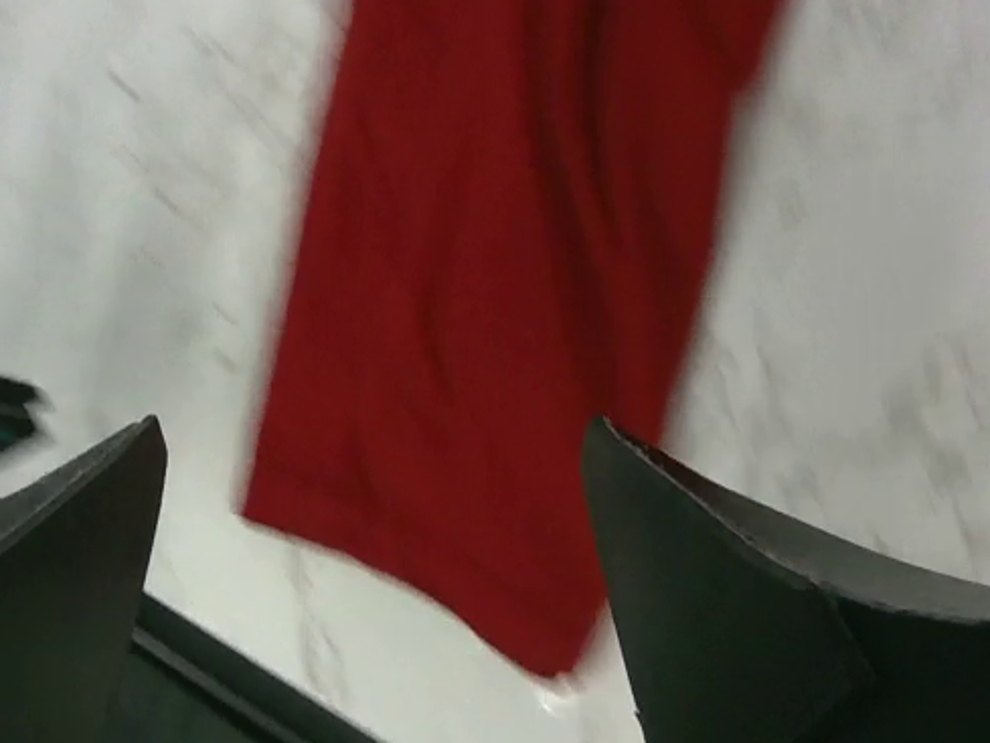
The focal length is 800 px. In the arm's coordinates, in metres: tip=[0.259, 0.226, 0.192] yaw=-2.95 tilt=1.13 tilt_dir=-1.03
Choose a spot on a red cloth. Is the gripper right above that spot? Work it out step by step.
Red cloth: pixel (567, 5)
Spot straight below the gripper: (656, 446)
Offset right in the image: about -0.019 m
Offset up in the image: about 0.172 m
Image right, in the arm's axes = (cos(yaw), sin(yaw)) = (cos(-2.95), sin(-2.95)) = (-0.982, -0.190)
Image up, in the arm's axes = (-sin(yaw), cos(yaw)) = (0.190, -0.982)
Move = offset right * image right + offset up * image up = -0.019 * (-0.982, -0.190) + 0.172 * (0.190, -0.982) = (0.051, -0.165) m
New position = tip + move = (0.259, 0.226) + (0.051, -0.165) = (0.310, 0.061) m
Length of the move = sqrt(0.051^2 + (-0.165)^2) = 0.173 m
Lined up (within 0.02 m)? 0.173 >= 0.02, so no
